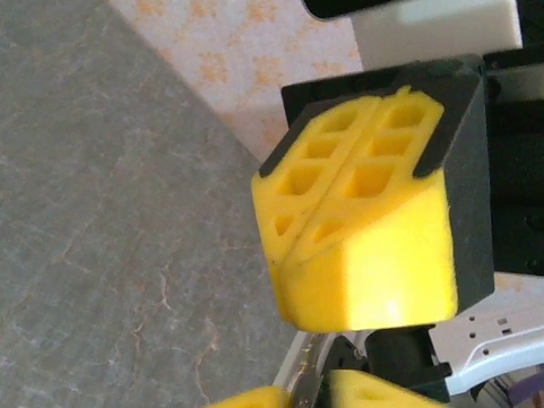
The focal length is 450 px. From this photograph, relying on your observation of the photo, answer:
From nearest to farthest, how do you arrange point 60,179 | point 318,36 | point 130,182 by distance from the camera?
point 60,179 → point 130,182 → point 318,36

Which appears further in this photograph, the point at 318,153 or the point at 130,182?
the point at 130,182

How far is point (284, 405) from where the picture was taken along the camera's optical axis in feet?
0.259

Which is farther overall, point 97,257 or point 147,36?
point 147,36

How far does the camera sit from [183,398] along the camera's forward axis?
382mm

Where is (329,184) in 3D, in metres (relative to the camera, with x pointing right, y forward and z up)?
(0.013, 0.100, 0.004)

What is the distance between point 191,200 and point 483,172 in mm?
468

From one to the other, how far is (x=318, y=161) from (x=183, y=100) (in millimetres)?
604

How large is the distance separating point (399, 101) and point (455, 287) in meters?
0.050

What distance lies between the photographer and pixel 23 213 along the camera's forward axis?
0.396m

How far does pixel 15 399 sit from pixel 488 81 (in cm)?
34.0

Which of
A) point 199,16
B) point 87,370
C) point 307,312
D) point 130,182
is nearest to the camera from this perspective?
point 307,312

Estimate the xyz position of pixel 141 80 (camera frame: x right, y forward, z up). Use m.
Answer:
(-0.179, 0.638, 0.170)

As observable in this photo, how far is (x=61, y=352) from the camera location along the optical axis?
1.123ft

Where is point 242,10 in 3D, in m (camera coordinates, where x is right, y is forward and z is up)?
(-0.043, 0.681, 0.287)

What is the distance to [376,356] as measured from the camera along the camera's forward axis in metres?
0.422

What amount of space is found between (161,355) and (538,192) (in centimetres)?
35.0

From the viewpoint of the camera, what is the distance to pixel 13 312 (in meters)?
0.339

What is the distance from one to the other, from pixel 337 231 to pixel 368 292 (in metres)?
0.014

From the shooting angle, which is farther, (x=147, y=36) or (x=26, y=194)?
(x=147, y=36)

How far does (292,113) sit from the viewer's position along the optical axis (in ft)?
0.537

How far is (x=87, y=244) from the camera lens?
418 mm

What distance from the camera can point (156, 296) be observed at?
0.429m
